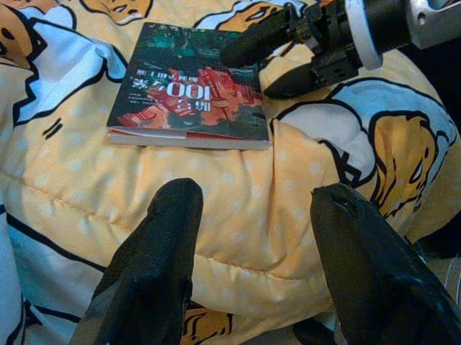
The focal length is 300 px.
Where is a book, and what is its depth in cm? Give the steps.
Location: (180, 98)
Endpoints: (121, 82), (260, 89)
Size in pixels = sqrt((260 - 121)^2 + (89 - 82)^2) = 139 px
Real size ≈ 13.5 cm
Distance from the camera = focal length * real size / size in pixels = 300 * 13.5 / 139 = 29.1 cm
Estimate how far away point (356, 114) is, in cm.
28.2
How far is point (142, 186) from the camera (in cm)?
22.7
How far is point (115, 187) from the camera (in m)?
0.223
